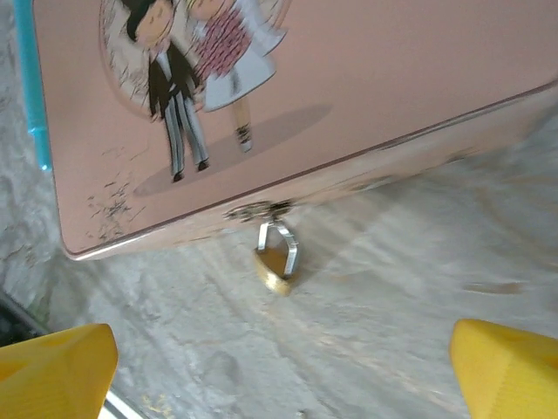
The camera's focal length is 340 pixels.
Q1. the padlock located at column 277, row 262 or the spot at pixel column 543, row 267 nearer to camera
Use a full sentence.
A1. Depth-wise, of the padlock located at column 277, row 262 and the spot at pixel column 543, row 267, the nearer is the spot at pixel column 543, row 267.

